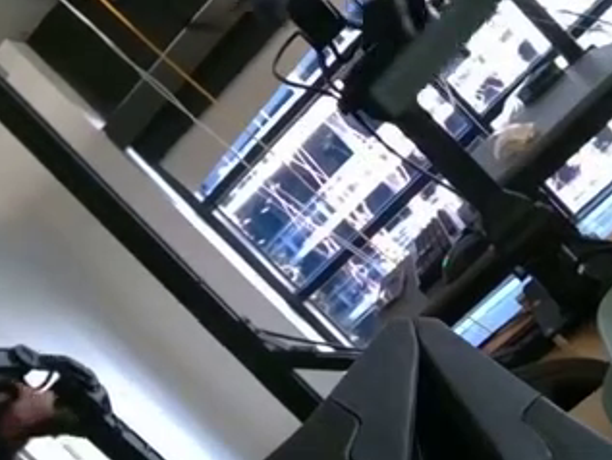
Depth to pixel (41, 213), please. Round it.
Approx. 348 cm.
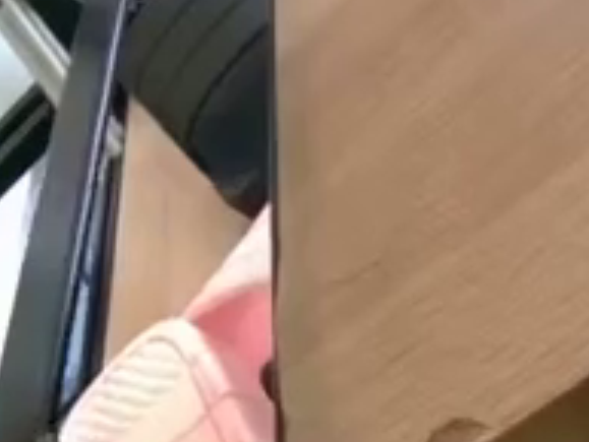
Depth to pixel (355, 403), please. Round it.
Approx. 12 cm.
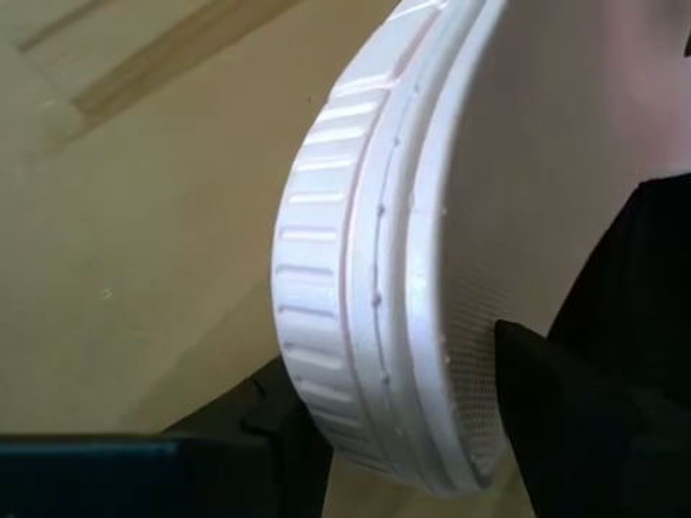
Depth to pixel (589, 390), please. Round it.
Approx. 7 cm.
